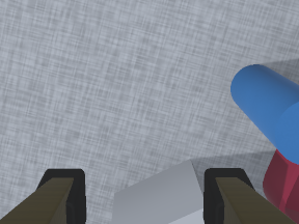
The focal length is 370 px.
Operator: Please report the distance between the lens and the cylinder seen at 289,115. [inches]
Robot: Looks like 6.3 inches.
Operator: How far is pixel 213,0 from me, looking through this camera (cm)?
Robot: 21.5 centimeters, roughly.
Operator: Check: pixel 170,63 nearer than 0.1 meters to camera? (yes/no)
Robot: No.
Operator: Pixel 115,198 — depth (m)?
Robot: That's 0.244 meters.
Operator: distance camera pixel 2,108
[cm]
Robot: Close to 23.0 centimeters.
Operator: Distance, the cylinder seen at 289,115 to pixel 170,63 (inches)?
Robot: Roughly 3.4 inches.
